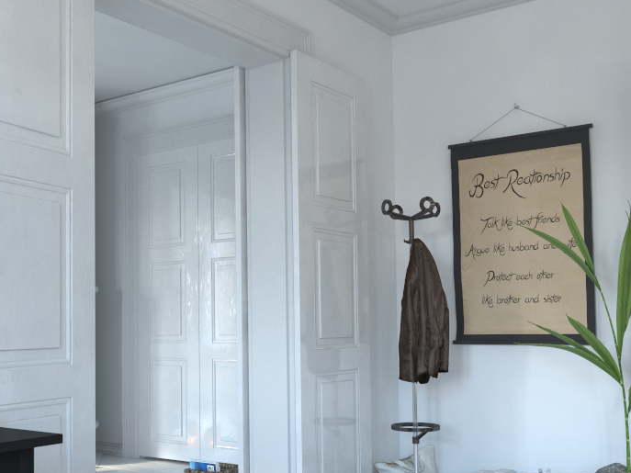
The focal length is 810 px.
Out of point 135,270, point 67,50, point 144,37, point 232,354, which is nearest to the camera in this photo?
point 67,50

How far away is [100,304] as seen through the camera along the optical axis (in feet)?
21.3

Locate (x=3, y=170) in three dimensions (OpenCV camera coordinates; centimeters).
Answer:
(-98, -21, 251)

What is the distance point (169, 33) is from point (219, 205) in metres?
2.23

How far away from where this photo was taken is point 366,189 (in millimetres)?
4527

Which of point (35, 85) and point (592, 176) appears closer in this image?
point (35, 85)

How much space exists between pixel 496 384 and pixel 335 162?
1.52m

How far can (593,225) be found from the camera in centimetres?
432

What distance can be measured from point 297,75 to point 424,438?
7.22 ft

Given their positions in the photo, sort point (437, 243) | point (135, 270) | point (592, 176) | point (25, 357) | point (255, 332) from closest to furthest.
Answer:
1. point (25, 357)
2. point (255, 332)
3. point (592, 176)
4. point (437, 243)
5. point (135, 270)

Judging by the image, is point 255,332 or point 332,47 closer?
point 255,332

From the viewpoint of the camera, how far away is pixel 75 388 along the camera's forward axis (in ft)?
8.97

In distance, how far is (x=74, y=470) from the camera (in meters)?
2.70

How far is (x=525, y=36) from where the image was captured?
4.61m

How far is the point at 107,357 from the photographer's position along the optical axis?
21.0 ft

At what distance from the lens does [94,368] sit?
9.28 feet

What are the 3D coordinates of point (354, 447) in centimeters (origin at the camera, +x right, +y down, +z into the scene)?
(21, 111, 425)

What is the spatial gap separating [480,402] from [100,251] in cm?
341

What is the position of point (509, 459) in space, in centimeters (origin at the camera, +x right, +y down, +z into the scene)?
(105, 121, 445)

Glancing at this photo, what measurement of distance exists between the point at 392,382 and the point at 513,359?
72cm

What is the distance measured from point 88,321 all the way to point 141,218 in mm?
3472

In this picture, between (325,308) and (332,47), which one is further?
(332,47)

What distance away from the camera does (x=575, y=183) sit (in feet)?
14.3
